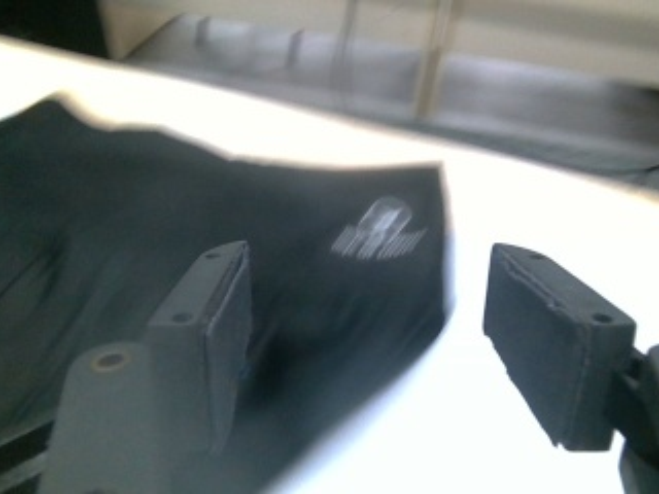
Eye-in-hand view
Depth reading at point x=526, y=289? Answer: About 8.4 centimetres
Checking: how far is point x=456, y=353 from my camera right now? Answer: About 21.8 centimetres
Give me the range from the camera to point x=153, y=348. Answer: About 6.5 centimetres
